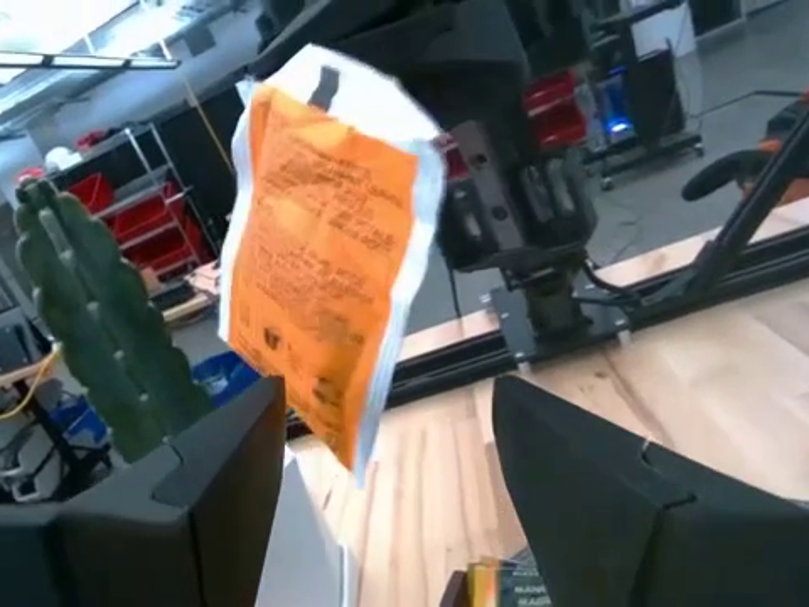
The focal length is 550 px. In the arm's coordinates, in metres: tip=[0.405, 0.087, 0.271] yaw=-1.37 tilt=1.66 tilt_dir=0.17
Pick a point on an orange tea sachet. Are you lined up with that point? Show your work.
Orange tea sachet: pixel (324, 253)
Where the gripper would land if it went straight down: (393, 403)
Gap right in the picture ≈ -0.002 m
Gap up in the picture ≈ 0.011 m
Picture right, in the arm's axes = (cos(yaw), sin(yaw)) = (cos(-1.37), sin(-1.37)) = (0.199, -0.980)
Picture up, in the arm's axes = (-sin(yaw), cos(yaw)) = (0.980, 0.199)
Move = gap right × picture right + gap up × picture up = -0.002 × (0.199, -0.980) + 0.011 × (0.980, 0.199) = (0.010, 0.004) m
Goal = tip + move = (0.405, 0.087) + (0.010, 0.004) = (0.415, 0.091) m
Length of the move = √(0.010² + 0.004²) = 0.011 m
Lined up (within 0.02 m)? 0.011 < 0.02, so yes
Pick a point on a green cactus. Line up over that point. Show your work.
Green cactus: pixel (103, 329)
Where the gripper would land if it went straight down: (393, 403)
Gap right in the picture ≈ -0.156 m
Gap up in the picture ≈ 0.200 m
Picture right, in the arm's axes = (cos(yaw), sin(yaw)) = (cos(-1.37), sin(-1.37)) = (0.199, -0.980)
Picture up, in the arm's axes = (-sin(yaw), cos(yaw)) = (0.980, 0.199)
Move = gap right × picture right + gap up × picture up = -0.156 × (0.199, -0.980) + 0.200 × (0.980, 0.199) = (0.165, 0.193) m
Goal = tip + move = (0.405, 0.087) + (0.165, 0.193) = (0.570, 0.280) m
Length of the move = √(0.165² + 0.193²) = 0.254 m
Lined up already (within 0.02 m)? 0.254 ≥ 0.02, so no
